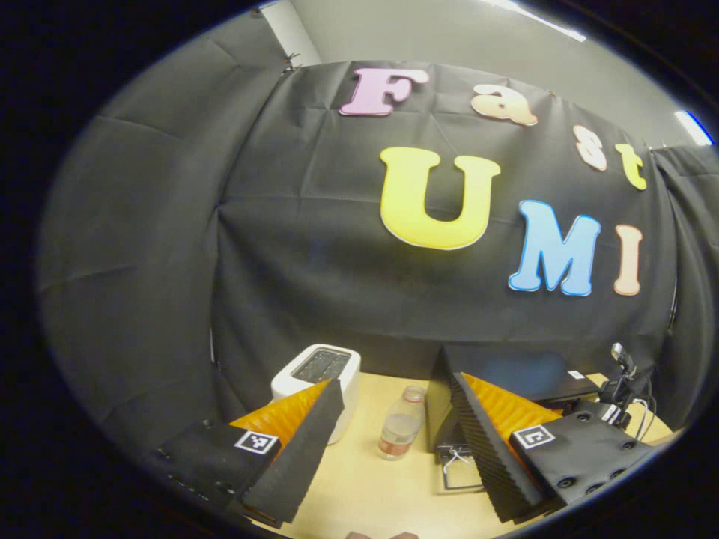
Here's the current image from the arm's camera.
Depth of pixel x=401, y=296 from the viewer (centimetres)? 65.6 centimetres.
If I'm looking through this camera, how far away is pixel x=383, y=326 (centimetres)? 67.7 centimetres.
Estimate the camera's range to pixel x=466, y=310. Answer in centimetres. 63.5 centimetres.
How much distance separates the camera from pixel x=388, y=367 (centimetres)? 70.2 centimetres.
